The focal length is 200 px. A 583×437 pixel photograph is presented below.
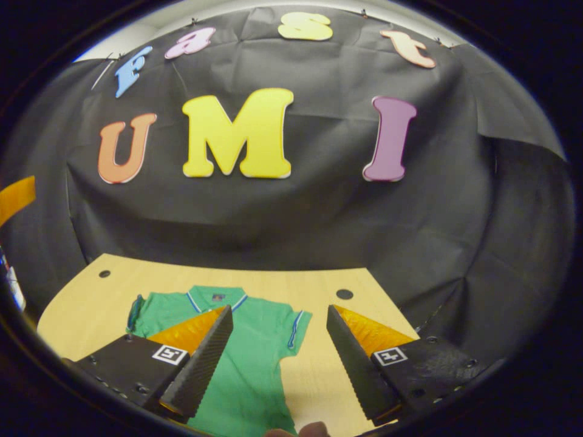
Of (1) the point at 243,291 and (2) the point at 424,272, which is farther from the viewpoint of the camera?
(2) the point at 424,272

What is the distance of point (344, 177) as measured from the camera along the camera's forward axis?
0.553m

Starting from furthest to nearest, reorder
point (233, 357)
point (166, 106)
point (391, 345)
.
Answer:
point (166, 106)
point (233, 357)
point (391, 345)

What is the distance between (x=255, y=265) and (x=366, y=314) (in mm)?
423

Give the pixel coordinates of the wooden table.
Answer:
(86, 303)

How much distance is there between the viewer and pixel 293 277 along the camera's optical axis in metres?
0.608

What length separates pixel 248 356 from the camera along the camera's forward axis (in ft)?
0.960

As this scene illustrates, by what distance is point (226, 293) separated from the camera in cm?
48.6

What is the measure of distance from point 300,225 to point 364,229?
0.221 meters

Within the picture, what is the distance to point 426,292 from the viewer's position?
0.539 metres

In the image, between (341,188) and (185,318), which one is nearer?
(185,318)

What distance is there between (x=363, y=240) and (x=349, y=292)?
0.215 metres

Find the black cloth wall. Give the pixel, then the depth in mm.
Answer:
(286, 218), 610 mm

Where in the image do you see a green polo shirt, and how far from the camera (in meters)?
(250, 358), 0.289 meters

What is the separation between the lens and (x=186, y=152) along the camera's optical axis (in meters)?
0.514

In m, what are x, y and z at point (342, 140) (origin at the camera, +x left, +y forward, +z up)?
(-0.147, 0.505, 0.253)

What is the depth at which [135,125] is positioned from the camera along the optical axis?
455mm

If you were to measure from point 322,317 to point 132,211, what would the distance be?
2.491 feet

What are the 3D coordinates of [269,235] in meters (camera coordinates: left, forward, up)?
(0.070, 0.633, -0.064)

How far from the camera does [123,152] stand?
0.474 metres
